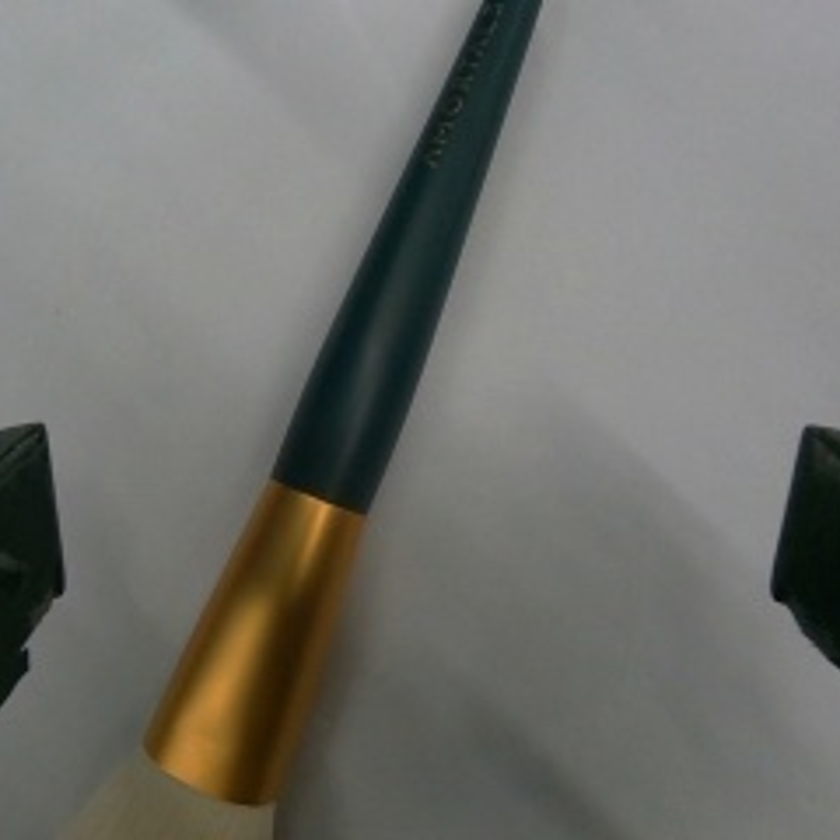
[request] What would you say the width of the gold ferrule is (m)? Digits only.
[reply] 0.020
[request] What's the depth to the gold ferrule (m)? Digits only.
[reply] 0.112
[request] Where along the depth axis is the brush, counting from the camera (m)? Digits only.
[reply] 0.110
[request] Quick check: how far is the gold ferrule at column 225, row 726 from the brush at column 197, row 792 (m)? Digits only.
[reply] 0.010
